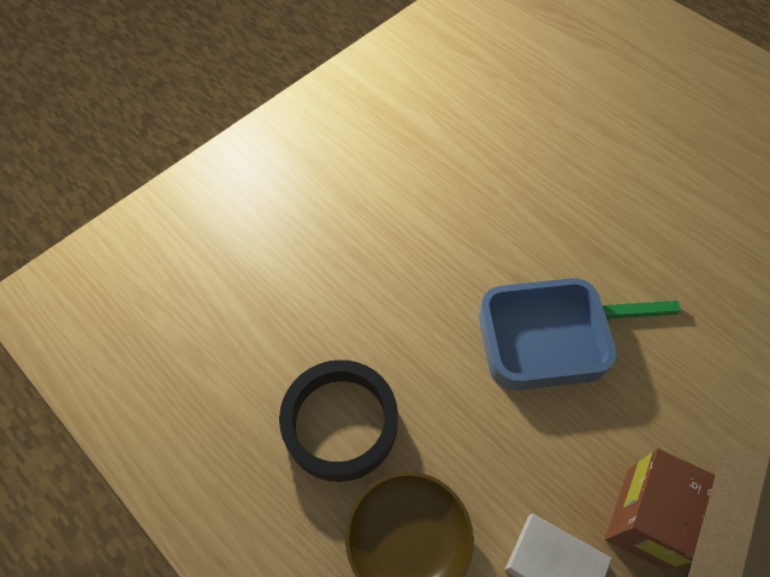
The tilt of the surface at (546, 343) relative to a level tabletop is 0°.
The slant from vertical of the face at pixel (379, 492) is 42°.
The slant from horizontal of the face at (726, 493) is 35°.
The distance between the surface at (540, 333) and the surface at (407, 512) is 198 mm.
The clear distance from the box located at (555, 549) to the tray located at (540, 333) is 105 mm.
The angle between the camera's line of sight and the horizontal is 61°.
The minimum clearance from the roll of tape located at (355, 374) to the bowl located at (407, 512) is 12 mm.
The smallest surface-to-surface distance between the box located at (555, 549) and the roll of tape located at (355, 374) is 120 mm.
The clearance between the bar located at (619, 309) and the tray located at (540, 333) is 7 mm.
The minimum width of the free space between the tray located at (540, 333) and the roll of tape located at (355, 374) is 90 mm.
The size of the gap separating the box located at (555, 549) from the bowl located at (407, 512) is 27 mm.
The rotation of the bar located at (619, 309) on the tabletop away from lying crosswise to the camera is 4°.
